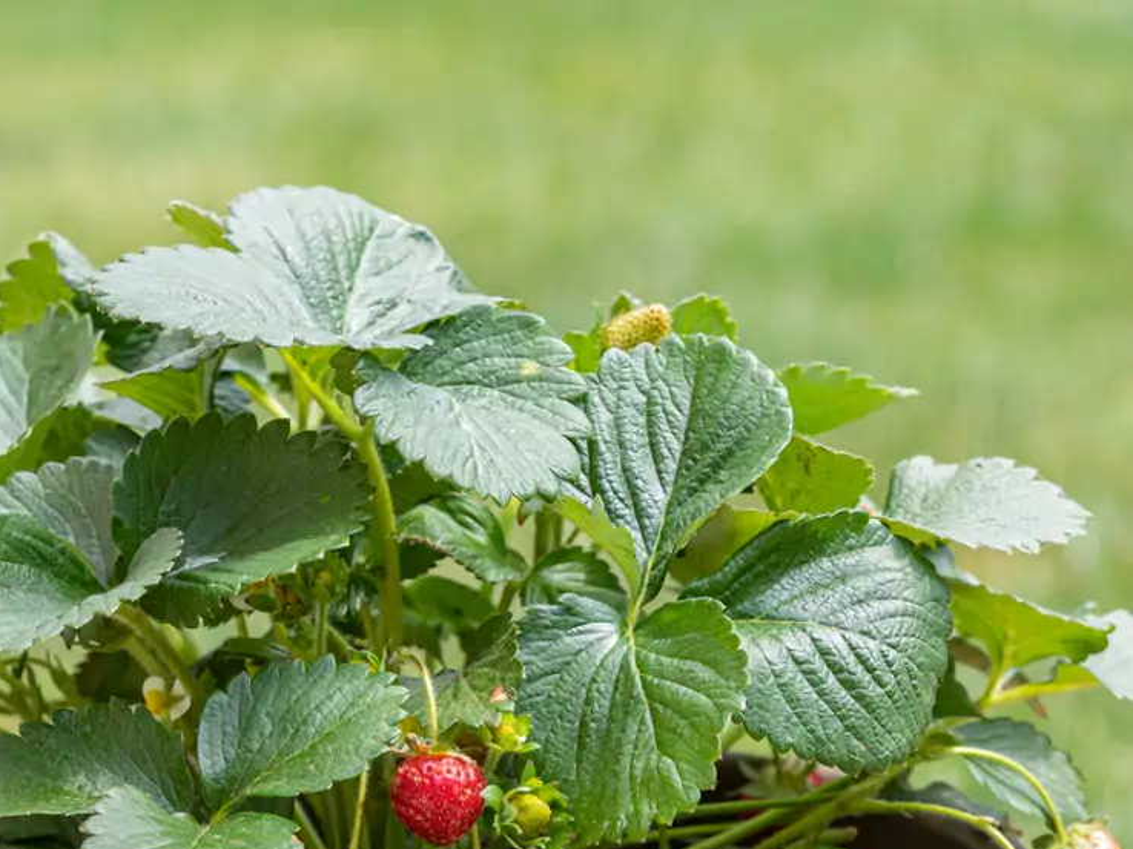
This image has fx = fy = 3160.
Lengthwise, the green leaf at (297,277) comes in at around 4.1 inches.
